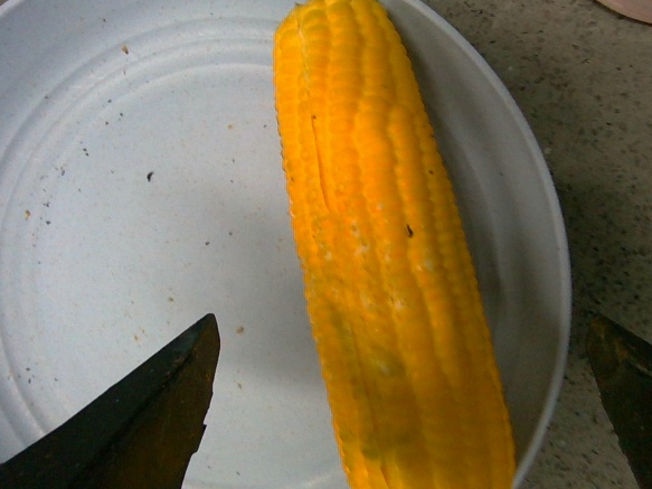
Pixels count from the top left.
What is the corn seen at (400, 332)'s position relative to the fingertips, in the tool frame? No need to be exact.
2 mm to the right; 8 mm down; 6 mm forward
